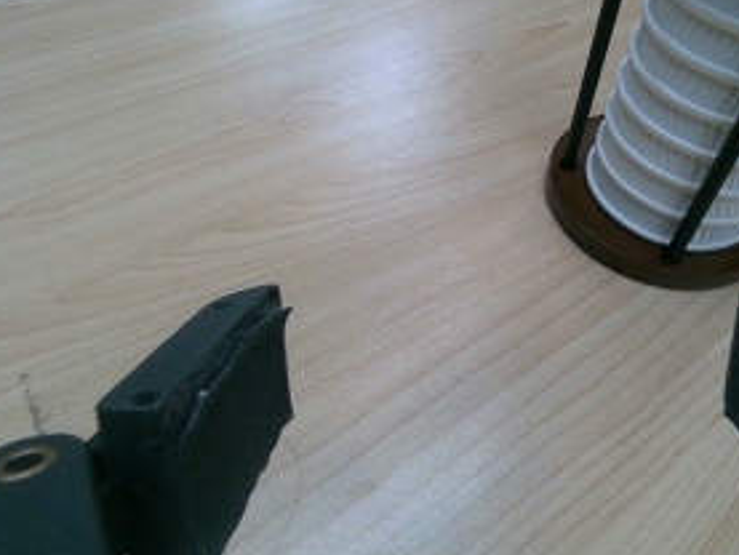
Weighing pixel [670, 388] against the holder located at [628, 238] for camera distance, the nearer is pixel [670, 388].
